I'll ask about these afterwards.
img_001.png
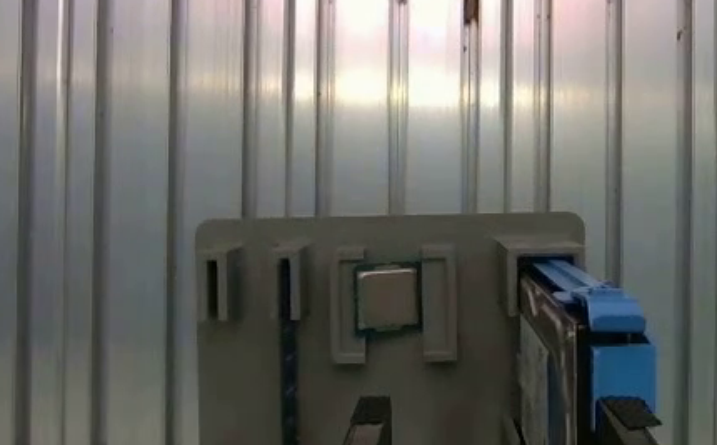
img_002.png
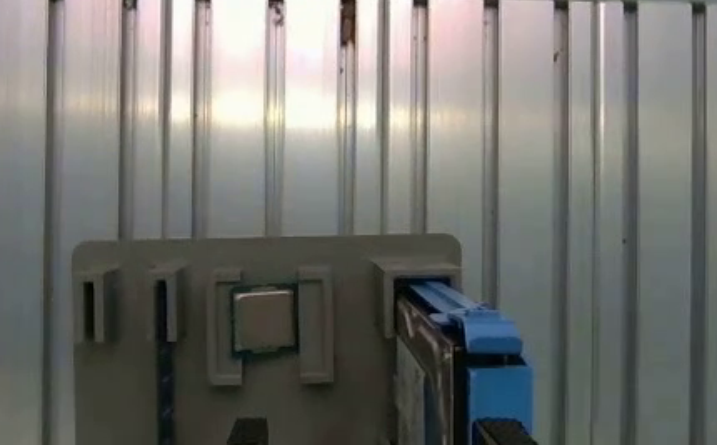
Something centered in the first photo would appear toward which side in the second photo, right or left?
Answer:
left
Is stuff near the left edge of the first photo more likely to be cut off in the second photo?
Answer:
yes
